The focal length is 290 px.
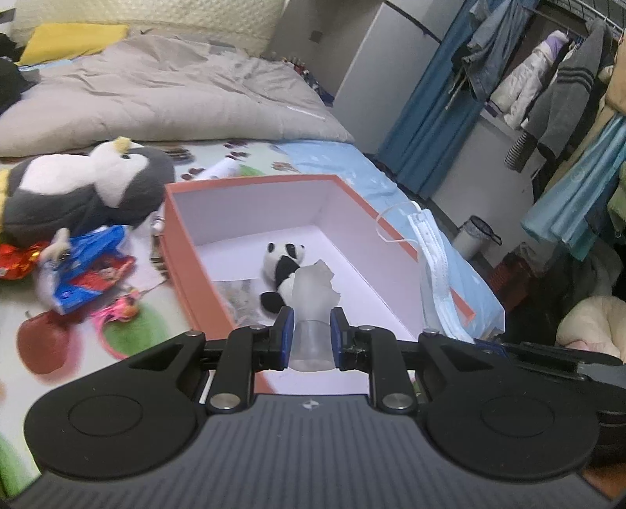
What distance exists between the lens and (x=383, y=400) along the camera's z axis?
60 mm

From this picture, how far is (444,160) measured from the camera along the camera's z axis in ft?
6.939

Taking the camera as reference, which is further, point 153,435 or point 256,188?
point 256,188

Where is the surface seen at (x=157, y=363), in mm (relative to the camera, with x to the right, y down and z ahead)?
(-49, 37, 78)

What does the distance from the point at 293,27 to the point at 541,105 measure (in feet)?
5.561

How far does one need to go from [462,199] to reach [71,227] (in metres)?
2.457

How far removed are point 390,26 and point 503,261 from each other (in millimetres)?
1672

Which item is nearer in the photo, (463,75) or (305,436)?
(305,436)

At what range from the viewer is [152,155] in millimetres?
393

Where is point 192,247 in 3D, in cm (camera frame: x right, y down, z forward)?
(-11.9, 0.1, 27.6)

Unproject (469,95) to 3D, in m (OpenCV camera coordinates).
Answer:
(1.162, -1.109, 1.737)

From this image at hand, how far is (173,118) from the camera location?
0.571m

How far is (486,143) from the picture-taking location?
189.4 cm

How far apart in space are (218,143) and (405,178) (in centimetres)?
199.7

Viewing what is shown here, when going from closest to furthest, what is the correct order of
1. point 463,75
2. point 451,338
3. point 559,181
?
point 451,338, point 559,181, point 463,75

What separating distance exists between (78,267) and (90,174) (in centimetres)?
14.0

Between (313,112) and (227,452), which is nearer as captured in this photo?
(227,452)

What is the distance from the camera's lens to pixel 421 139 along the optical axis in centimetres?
216.6

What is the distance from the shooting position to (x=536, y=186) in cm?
102.3

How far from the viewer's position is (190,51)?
90.6cm

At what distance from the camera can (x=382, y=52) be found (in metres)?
1.685

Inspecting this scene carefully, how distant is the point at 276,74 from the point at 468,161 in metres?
1.672

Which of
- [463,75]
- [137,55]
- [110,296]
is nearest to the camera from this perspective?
[110,296]
